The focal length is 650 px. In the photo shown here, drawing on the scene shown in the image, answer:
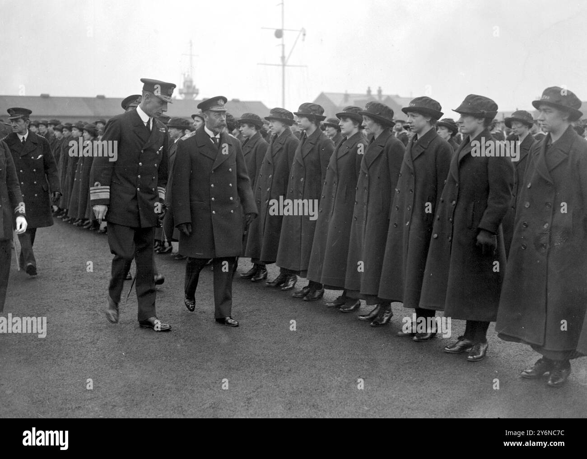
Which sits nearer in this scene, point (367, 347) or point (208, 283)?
point (367, 347)

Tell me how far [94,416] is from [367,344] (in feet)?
9.66

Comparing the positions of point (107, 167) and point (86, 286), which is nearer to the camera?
point (107, 167)

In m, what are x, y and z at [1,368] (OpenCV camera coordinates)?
(-2.64, 1.26, 5.89)

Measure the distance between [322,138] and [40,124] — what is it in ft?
53.3

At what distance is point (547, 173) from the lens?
5.58 metres

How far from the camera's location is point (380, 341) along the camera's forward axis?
6766 millimetres

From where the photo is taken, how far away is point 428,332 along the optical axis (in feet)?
22.6

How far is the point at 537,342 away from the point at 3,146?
5.62m

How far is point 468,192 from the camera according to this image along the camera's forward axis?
6.26 metres

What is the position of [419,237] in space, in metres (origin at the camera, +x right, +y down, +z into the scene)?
(1.32, 0.09, 6.84)

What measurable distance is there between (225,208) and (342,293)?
2056mm

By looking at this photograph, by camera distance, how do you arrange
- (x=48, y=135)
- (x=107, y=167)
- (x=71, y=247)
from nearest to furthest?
(x=107, y=167), (x=71, y=247), (x=48, y=135)

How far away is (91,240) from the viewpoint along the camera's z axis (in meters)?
14.4

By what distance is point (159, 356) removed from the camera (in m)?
6.20

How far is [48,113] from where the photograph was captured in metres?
55.3

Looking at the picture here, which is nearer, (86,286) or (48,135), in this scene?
(86,286)

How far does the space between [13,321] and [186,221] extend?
7.71ft

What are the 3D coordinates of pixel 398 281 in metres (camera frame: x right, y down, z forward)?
(1.14, 0.56, 7.11)

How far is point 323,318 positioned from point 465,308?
199 cm

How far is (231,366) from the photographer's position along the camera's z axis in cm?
587

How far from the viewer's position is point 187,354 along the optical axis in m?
6.26

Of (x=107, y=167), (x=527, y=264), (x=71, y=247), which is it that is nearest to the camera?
(x=527, y=264)
